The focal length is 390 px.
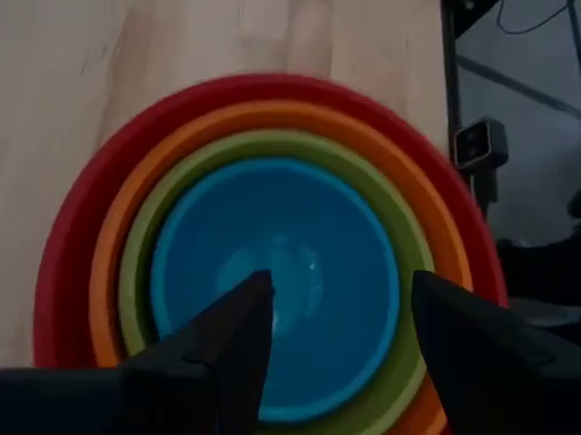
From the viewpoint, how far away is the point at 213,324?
72mm

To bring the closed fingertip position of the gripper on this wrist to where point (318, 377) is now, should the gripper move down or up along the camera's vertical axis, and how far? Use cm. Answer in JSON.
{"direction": "down", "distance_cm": 7.6}

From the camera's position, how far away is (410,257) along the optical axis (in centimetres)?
25.7

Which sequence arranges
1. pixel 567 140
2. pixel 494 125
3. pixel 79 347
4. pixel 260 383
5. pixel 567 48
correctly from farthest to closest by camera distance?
pixel 567 48
pixel 567 140
pixel 494 125
pixel 79 347
pixel 260 383

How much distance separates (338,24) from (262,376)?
40.6 centimetres

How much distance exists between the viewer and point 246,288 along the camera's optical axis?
0.091 metres

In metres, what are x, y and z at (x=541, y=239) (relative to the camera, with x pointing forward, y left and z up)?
(1.665, -1.115, -0.100)

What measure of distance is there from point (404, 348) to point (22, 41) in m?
0.340

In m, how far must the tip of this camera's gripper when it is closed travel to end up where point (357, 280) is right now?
0.158

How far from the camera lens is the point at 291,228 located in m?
0.274

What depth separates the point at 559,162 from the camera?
1869 millimetres

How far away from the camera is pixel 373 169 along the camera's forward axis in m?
0.260

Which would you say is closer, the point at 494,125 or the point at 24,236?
the point at 24,236

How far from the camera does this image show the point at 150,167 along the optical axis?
0.198m

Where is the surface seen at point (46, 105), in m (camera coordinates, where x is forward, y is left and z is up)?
(0.286, 0.172, 0.079)

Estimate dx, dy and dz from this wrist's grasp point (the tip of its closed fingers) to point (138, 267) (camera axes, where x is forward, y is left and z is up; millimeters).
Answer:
(90, 92, -5)

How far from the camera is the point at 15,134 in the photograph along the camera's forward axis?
273 mm

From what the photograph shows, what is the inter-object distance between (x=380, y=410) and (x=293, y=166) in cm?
15.2

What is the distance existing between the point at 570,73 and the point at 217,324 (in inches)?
108.82

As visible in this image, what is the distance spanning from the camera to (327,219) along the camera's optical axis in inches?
10.55

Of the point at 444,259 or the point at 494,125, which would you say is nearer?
the point at 444,259

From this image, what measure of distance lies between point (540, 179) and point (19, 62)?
2029 mm

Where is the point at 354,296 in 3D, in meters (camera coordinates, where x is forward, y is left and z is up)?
(0.260, -0.043, -0.053)

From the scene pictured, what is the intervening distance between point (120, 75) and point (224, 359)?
306mm

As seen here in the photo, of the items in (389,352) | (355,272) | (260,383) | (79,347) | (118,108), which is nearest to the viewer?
(260,383)

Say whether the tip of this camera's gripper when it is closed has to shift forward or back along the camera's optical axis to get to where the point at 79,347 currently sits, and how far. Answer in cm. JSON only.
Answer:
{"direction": "forward", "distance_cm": 6.1}
